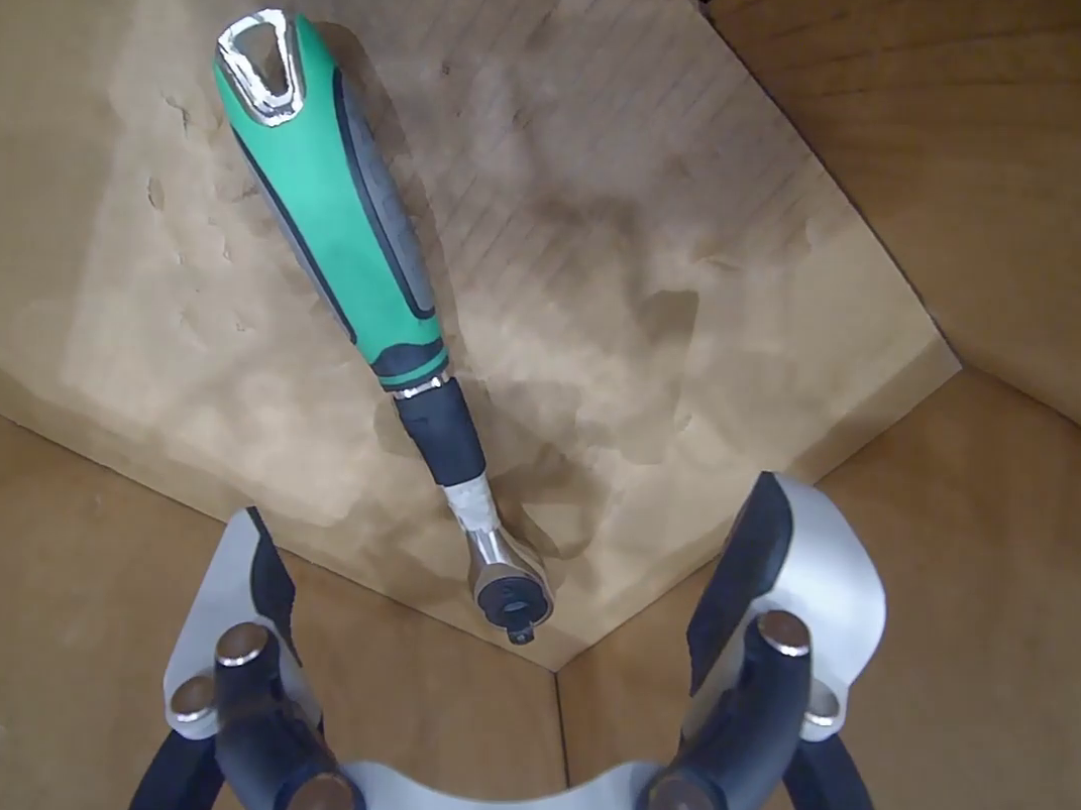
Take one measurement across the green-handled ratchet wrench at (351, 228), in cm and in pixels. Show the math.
True span ≈ 20.2 cm
Endpoints: (244, 17), (548, 614)
Span in the image = √((548 − 244)² + (614 − 17)²) = 670 px
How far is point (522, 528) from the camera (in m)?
0.212
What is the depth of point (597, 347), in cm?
16.8
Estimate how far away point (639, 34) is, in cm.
11.9
